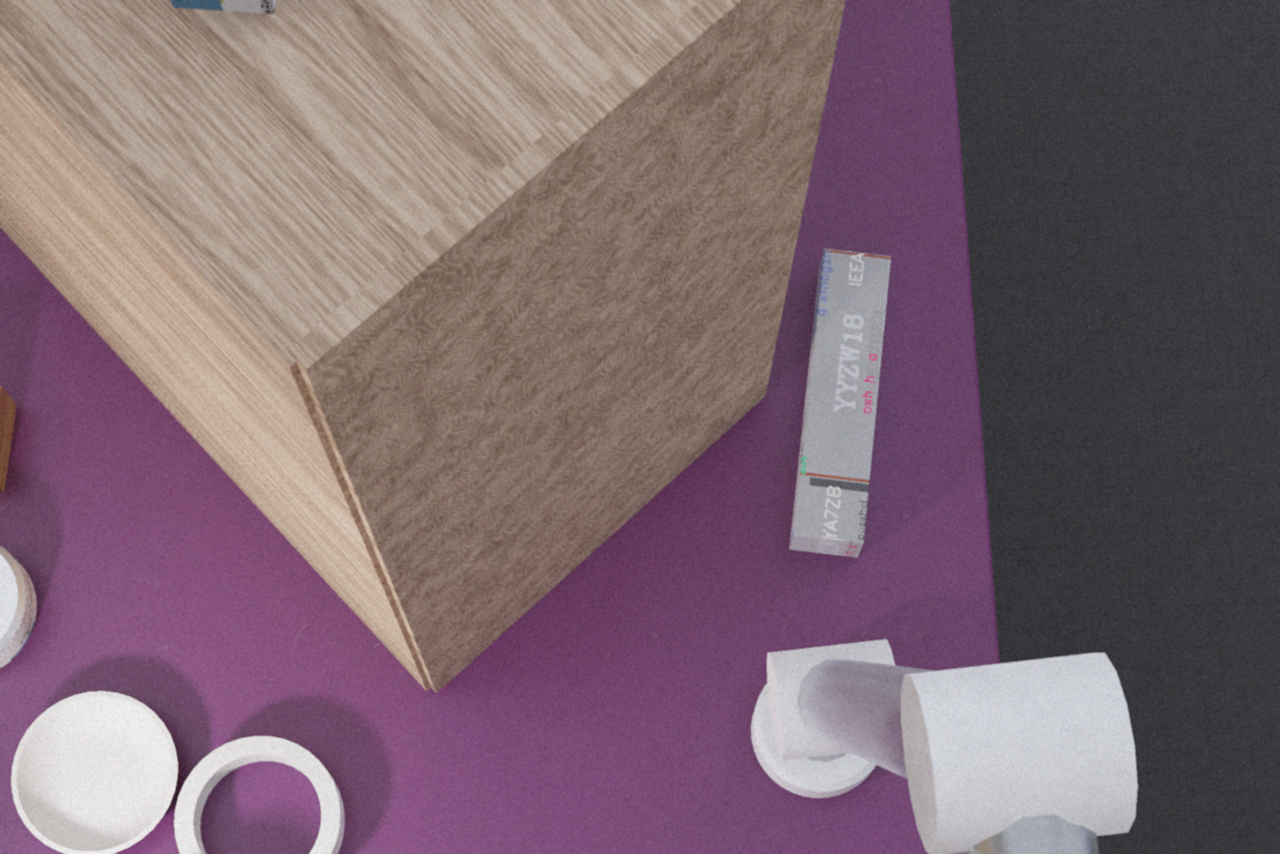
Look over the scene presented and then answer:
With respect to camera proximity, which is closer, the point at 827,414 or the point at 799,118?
the point at 799,118

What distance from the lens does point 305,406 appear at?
0.846 metres

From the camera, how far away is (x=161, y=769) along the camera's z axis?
1.362m

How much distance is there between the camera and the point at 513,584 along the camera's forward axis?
1.316 m

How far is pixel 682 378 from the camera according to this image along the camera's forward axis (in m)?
1.240

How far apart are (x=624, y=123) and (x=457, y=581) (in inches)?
16.38

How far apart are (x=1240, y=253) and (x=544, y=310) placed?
1.572 metres

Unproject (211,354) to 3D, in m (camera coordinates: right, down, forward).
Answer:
(-0.186, -0.031, 0.983)

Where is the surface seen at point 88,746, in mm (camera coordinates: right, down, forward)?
(-334, 194, 1372)

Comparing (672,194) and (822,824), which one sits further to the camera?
(822,824)

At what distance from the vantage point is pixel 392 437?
36.79 inches

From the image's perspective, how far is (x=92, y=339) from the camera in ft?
4.769

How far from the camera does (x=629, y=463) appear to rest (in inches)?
51.26

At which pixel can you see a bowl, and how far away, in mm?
(94, 773), 1367 mm

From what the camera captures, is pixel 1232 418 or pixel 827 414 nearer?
pixel 827 414

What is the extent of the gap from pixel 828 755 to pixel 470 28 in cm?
61.1

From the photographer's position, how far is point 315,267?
813 millimetres

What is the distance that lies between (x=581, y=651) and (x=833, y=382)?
0.751 feet
